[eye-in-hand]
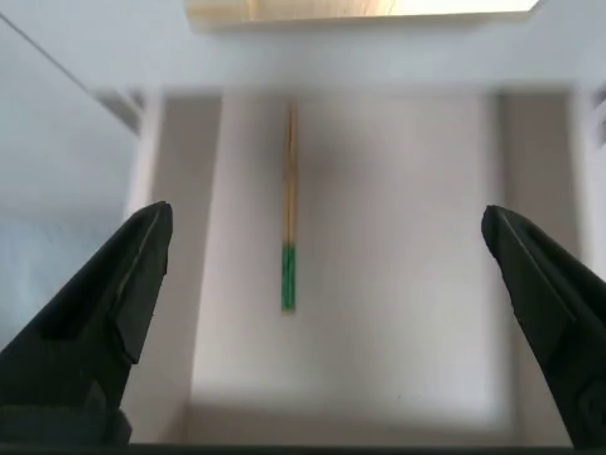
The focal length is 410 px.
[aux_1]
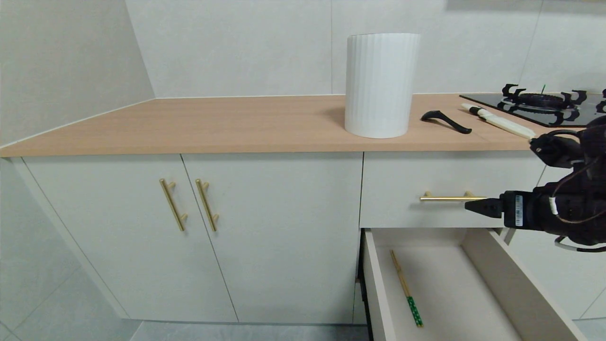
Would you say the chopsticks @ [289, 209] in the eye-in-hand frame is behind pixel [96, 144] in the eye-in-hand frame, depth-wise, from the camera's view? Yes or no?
Yes
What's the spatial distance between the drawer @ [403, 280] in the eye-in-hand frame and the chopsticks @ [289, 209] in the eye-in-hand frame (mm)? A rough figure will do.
Looks like 144 millimetres.
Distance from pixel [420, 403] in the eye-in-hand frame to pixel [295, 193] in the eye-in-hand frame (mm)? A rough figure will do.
roughly 250 millimetres
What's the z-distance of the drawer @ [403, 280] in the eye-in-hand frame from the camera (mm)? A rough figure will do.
Around 432 millimetres.
